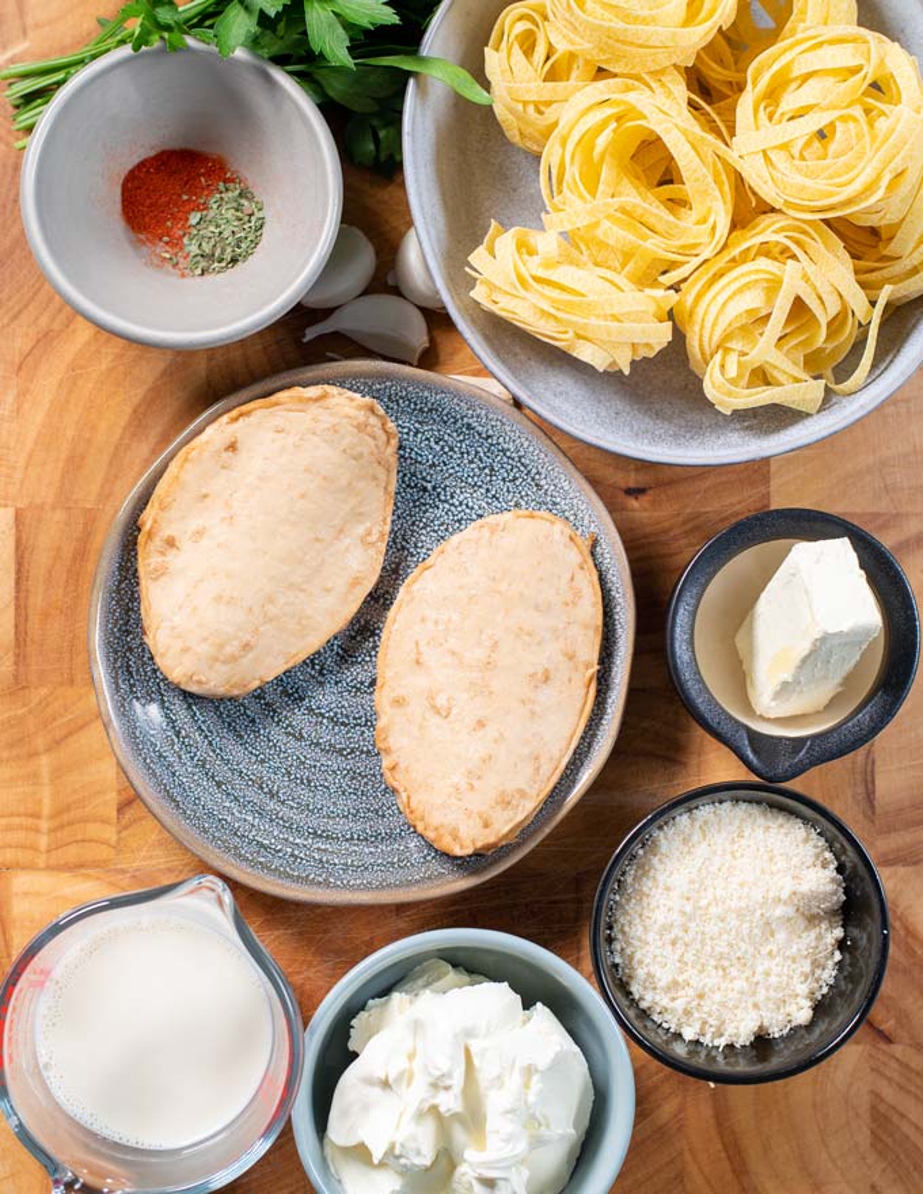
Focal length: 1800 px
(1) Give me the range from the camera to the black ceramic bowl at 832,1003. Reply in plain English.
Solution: 68.8 centimetres or so.
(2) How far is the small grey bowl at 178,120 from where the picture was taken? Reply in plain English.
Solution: The depth is 68.5 centimetres.
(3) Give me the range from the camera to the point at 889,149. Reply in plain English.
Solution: Roughly 60.8 centimetres from the viewpoint.
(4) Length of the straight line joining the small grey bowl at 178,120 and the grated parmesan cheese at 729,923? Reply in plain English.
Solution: Somewhere around 37.1 centimetres.
